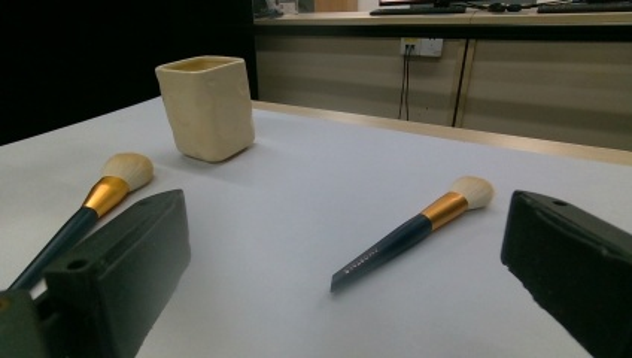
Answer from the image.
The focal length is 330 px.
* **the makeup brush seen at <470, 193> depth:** 27.6cm
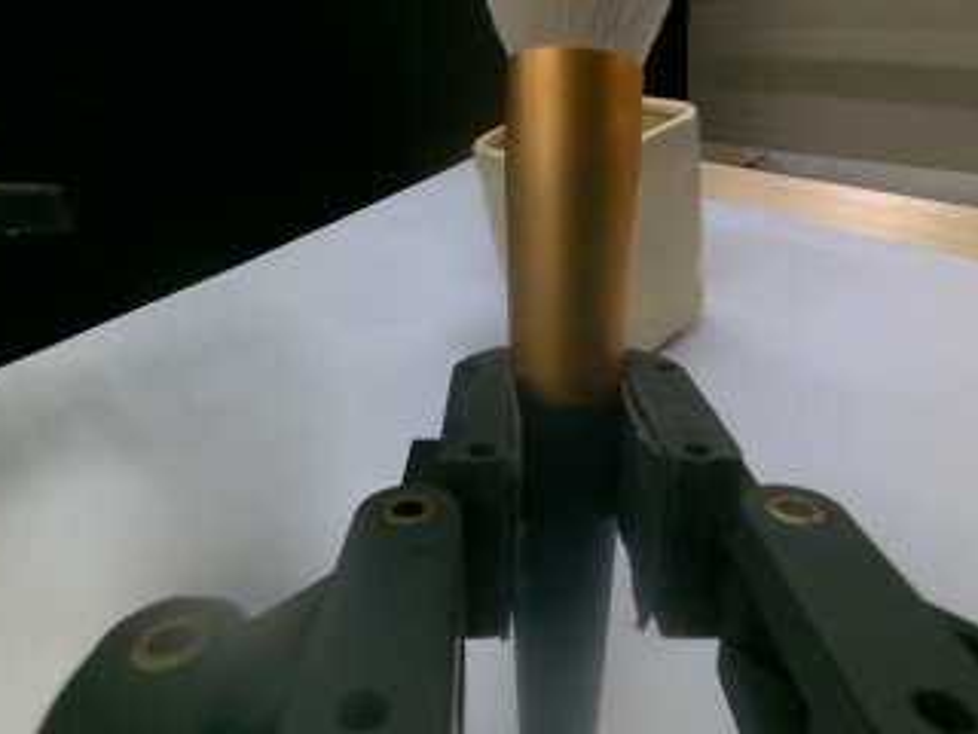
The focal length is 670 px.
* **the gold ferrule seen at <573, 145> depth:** 7.4cm
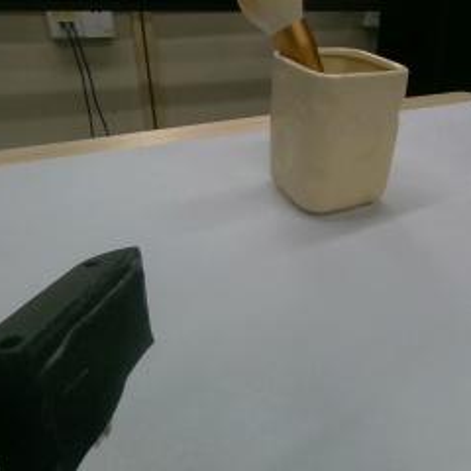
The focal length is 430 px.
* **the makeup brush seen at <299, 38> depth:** 30.1cm
